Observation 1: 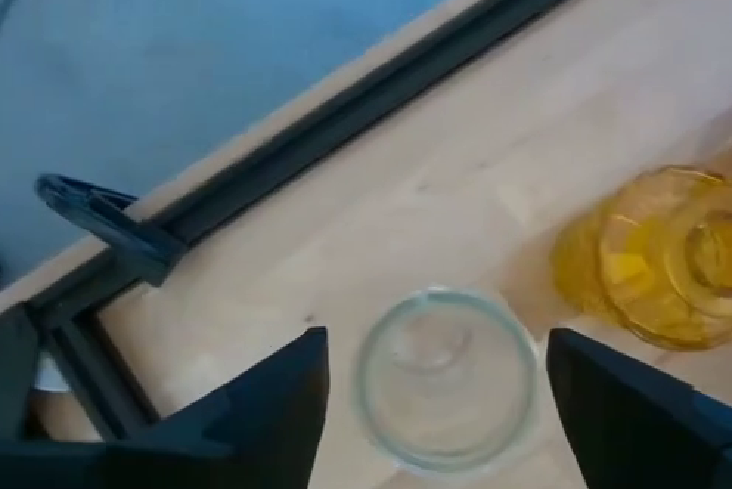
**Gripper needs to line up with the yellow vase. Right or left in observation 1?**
right

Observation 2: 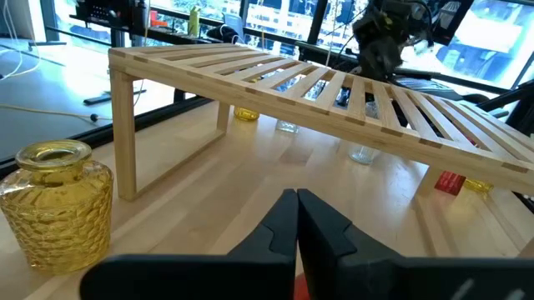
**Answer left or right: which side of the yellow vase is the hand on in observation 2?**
right

